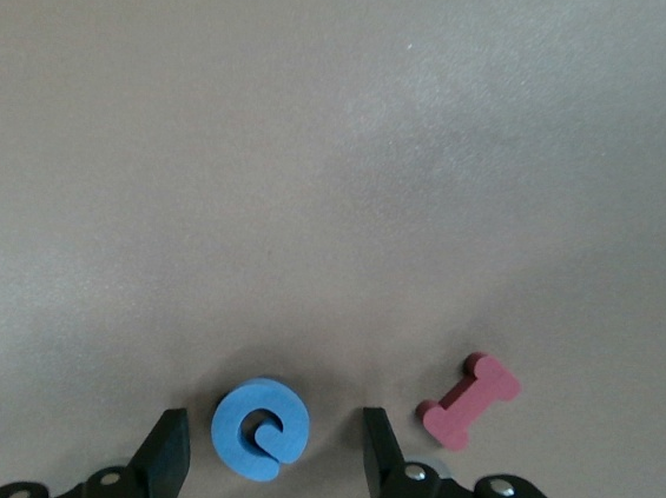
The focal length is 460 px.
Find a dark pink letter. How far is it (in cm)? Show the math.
Location: (469, 402)
Opposite edges: (432, 436), (502, 365)
Size in the image = sqrt((502 - 432)^2 + (436 - 365)^2) = 100 px
True size: about 3.2 cm
Depth = focal length * true size / size in the image = 460 * 3.2 / 100 = 14.7 cm
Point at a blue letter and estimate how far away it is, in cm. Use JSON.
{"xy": [261, 427], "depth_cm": 15.0}
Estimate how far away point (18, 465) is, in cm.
16.1
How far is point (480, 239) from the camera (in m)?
0.15
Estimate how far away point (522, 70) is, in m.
0.15
